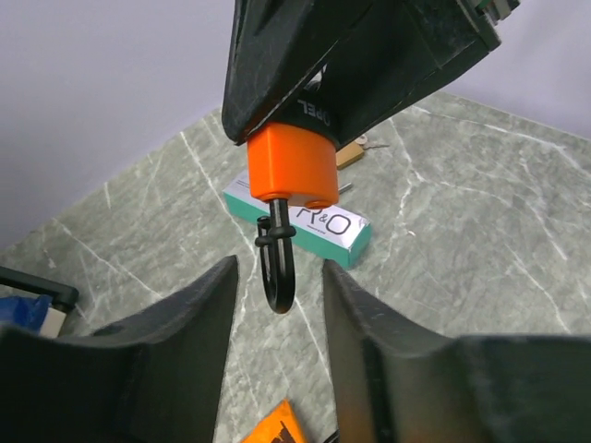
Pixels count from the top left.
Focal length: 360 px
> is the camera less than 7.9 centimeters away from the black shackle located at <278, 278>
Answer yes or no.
no
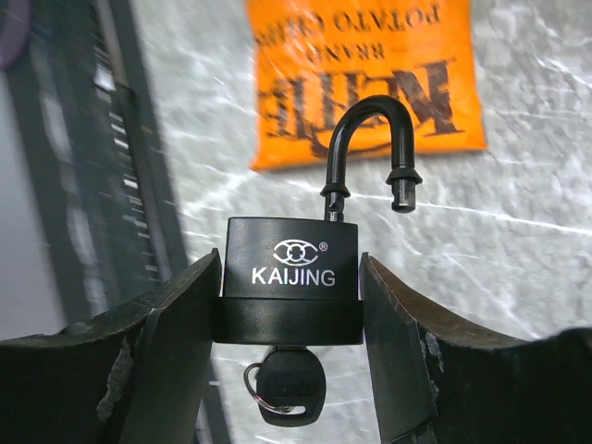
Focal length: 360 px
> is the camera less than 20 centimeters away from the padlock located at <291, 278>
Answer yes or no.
yes
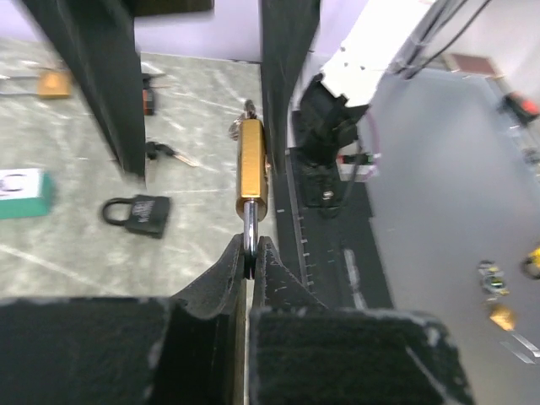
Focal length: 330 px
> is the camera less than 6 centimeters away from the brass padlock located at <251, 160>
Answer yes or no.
no
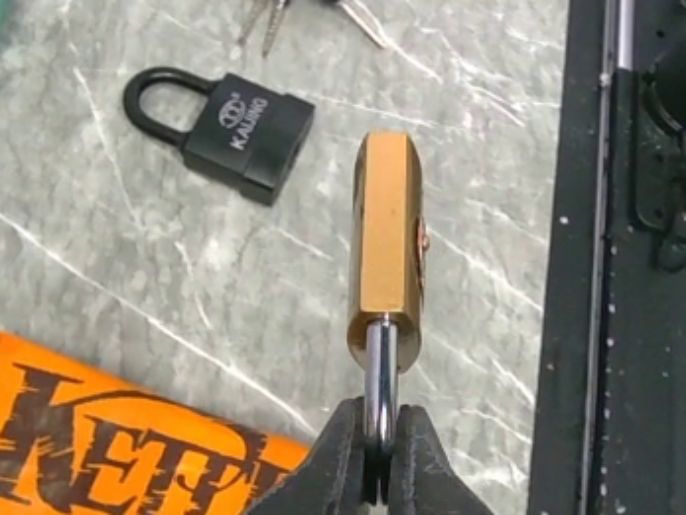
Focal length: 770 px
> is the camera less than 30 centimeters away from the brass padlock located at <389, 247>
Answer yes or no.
yes
